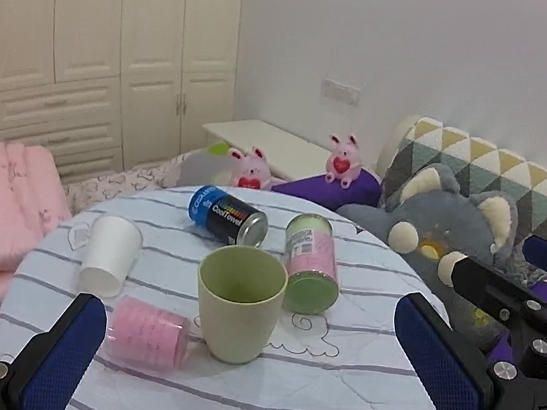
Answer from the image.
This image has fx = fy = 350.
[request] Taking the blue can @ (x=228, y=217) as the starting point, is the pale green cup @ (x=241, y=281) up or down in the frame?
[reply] Down.
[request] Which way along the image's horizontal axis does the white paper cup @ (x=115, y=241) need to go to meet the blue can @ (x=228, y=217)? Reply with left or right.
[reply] Right.
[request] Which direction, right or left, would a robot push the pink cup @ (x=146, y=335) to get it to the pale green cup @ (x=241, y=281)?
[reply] Right.
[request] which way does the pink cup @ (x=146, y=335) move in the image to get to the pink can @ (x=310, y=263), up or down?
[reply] Up.
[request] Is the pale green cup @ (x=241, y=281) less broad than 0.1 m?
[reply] Yes.
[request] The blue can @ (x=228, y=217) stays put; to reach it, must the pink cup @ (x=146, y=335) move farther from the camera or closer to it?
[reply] Farther.
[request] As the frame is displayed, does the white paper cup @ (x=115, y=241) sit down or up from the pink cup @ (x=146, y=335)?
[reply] Up.
